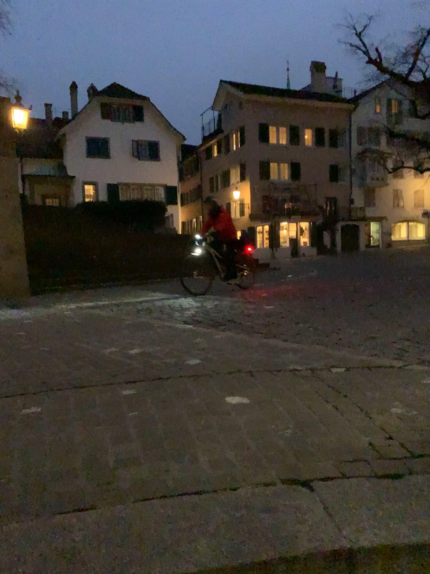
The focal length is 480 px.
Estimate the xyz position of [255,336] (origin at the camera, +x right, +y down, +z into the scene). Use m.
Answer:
(0.34, 0.46, 3.94)

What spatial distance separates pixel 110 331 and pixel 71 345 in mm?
601

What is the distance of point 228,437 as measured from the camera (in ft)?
5.55

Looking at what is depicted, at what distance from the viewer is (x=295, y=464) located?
146 cm

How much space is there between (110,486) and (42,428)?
2.14ft

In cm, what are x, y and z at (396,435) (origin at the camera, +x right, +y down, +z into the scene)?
(64, 54, 166)

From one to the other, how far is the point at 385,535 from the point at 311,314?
148 inches

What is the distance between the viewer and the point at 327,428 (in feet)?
5.76

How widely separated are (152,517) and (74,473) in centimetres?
37

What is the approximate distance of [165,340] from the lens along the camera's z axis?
388cm

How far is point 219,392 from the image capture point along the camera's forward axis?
2344 millimetres

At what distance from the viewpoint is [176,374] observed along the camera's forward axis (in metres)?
2.78

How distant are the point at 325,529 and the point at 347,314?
3741 mm

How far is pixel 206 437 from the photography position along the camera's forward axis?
1.70 m

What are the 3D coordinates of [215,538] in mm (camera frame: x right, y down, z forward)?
(2, 583, 1079)

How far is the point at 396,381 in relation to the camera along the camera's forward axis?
239 cm

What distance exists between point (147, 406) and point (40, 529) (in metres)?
1.01

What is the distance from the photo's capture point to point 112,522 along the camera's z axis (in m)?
1.15
